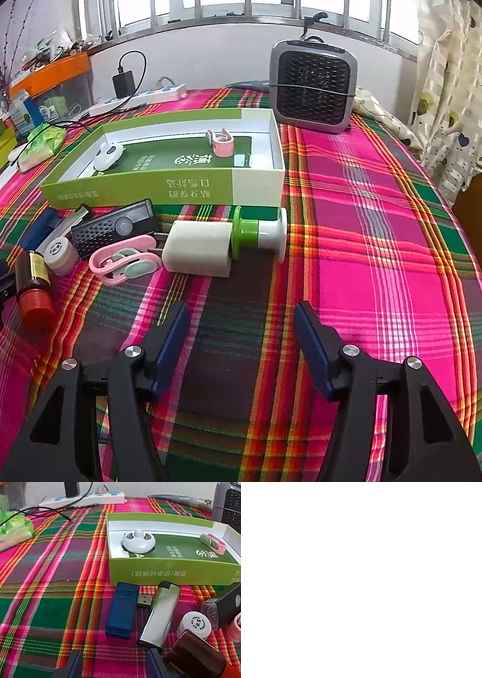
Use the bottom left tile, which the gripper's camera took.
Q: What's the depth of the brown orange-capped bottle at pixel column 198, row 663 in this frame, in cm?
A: 8.4 cm
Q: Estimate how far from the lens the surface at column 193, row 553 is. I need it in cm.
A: 23.7 cm
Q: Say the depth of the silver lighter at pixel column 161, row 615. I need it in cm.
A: 13.8 cm
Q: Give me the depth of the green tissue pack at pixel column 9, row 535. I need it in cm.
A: 24.4 cm
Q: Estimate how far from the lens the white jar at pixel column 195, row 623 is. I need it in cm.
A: 12.1 cm
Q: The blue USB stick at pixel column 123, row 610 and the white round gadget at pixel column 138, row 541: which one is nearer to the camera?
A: The blue USB stick
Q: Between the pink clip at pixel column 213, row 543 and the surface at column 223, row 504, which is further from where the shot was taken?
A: The surface at column 223, row 504
